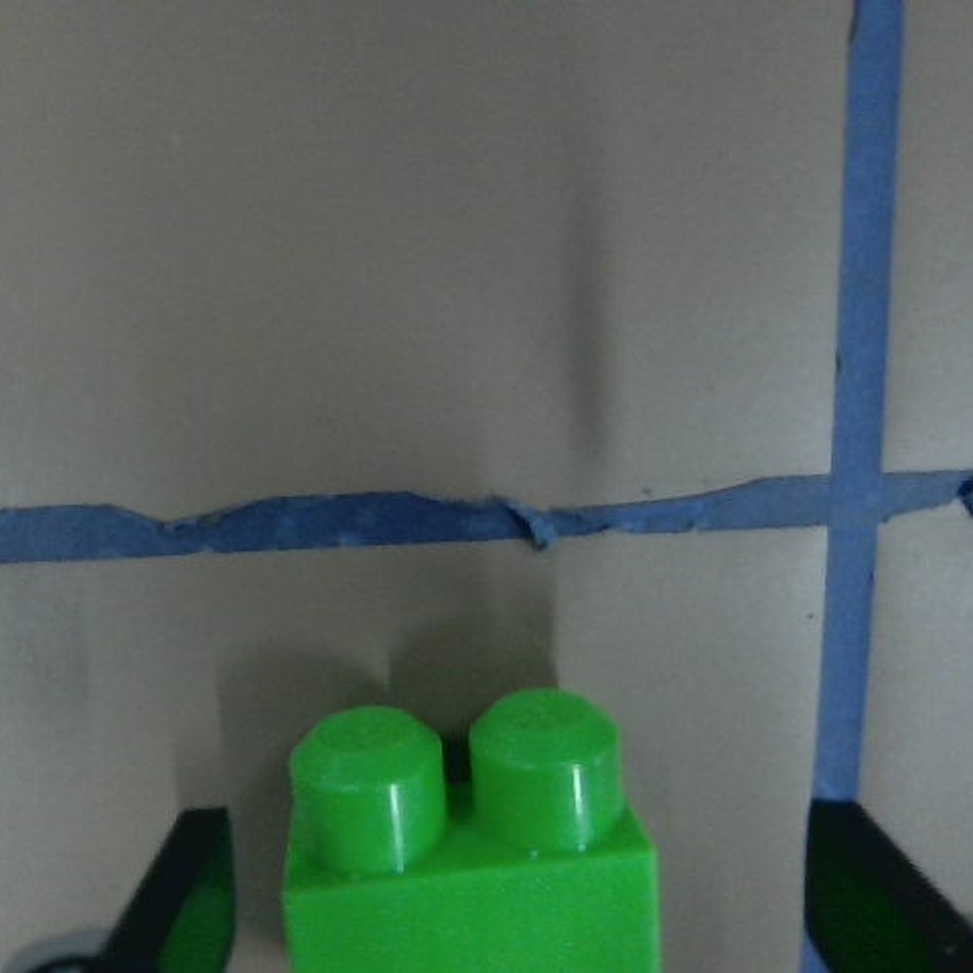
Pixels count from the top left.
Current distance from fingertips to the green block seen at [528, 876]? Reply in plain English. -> Straight-line range from the fingertips to the green block seen at [528, 876]: 0.7 centimeters.
